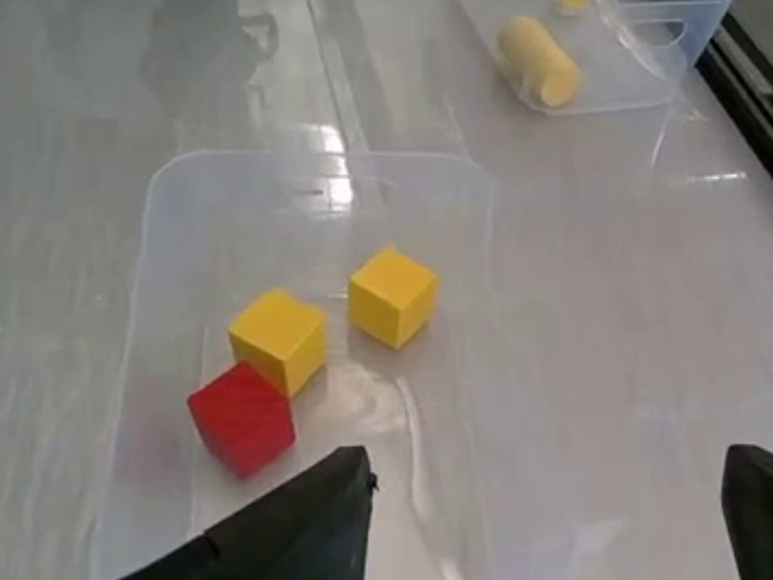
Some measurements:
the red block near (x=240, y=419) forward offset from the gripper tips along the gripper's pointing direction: 0.151 m
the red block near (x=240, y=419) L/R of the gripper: left
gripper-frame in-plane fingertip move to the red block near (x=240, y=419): left: 0.103 m and down: 0.057 m
